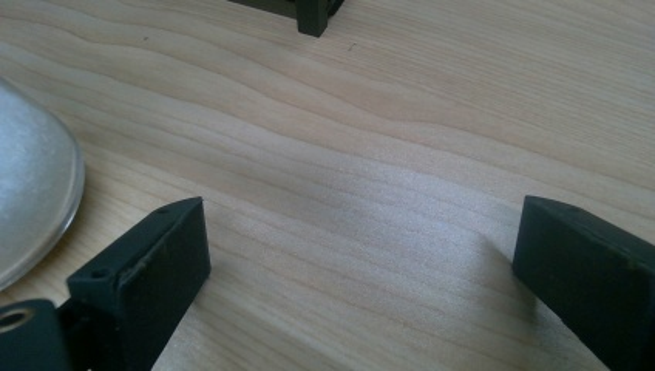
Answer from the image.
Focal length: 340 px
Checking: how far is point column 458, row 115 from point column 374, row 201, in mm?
68 mm

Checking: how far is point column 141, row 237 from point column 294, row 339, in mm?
71 mm

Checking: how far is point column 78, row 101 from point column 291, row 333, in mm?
162 mm

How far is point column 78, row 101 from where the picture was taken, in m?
0.18 m

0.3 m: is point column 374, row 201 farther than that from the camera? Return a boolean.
false

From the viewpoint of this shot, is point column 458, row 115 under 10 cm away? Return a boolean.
false

